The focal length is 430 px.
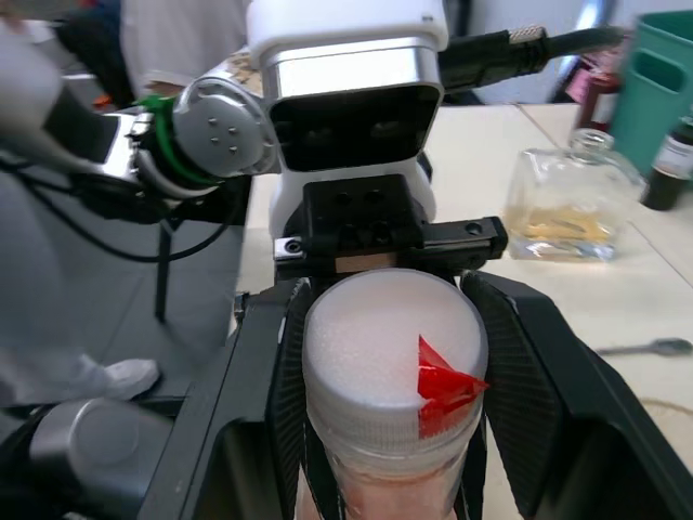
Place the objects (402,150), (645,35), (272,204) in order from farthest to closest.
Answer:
1. (645,35)
2. (272,204)
3. (402,150)

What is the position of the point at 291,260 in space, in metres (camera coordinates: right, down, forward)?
(-0.016, 0.001, 0.119)

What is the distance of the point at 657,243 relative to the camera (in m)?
0.412

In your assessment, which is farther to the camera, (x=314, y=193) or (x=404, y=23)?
(x=314, y=193)

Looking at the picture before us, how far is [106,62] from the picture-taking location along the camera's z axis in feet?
2.909

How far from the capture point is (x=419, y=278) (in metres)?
0.095

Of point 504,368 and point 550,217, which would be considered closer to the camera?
point 504,368

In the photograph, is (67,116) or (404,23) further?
(67,116)

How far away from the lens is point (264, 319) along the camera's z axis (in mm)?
77

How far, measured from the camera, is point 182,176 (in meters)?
0.254

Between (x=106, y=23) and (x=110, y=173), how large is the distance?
0.834 meters

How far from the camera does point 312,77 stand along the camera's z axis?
0.304 ft

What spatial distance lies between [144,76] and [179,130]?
72.9cm

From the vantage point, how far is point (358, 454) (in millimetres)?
80

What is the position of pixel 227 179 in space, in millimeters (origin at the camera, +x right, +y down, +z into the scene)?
(-74, -48, 264)

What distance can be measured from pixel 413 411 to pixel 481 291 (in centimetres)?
3.1

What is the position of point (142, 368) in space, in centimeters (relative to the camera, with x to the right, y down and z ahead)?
(-52.1, 28.5, 107.1)

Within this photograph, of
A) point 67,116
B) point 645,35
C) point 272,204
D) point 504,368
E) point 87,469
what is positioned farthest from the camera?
point 645,35

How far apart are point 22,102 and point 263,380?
0.256 m

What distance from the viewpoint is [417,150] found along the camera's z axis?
0.128m

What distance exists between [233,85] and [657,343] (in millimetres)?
344

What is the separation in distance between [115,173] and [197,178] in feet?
0.181

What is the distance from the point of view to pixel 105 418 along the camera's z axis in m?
0.356
